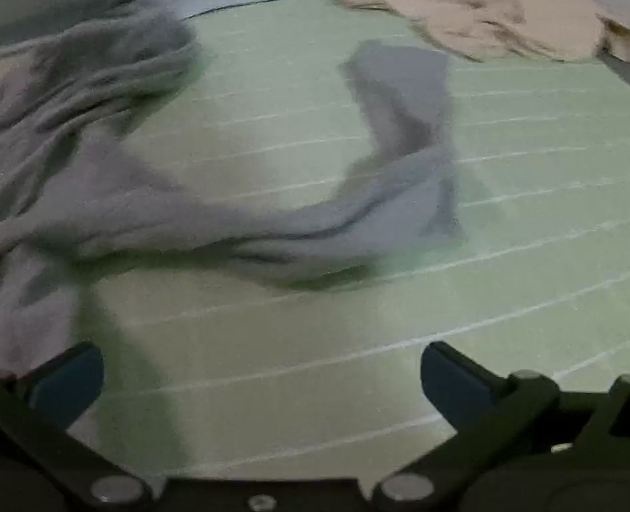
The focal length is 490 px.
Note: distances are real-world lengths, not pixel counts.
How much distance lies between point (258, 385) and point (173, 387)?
4.4cm

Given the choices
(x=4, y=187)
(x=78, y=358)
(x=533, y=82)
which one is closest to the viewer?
(x=78, y=358)

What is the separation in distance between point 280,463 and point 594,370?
0.600 feet

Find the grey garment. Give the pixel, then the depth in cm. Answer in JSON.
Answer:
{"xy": [4, 189], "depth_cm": 30.2}

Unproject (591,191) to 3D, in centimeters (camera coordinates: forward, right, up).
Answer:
(35.1, 22.2, 4.7)

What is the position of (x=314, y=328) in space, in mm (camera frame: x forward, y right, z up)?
(272, 0, -40)

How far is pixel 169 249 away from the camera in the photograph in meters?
0.296

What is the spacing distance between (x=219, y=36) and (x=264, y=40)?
0.175 ft

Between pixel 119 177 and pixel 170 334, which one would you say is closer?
pixel 170 334

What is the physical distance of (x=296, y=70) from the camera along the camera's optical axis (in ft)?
1.507

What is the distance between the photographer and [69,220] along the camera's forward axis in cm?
28.5

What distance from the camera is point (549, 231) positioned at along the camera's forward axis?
12.68 inches

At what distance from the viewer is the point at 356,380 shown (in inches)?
9.89

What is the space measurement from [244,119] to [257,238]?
152 mm

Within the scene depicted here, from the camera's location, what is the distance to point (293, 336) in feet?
0.881

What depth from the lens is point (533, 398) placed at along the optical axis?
8.2 centimetres

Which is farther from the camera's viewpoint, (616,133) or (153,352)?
(616,133)

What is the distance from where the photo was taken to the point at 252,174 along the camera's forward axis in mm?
354
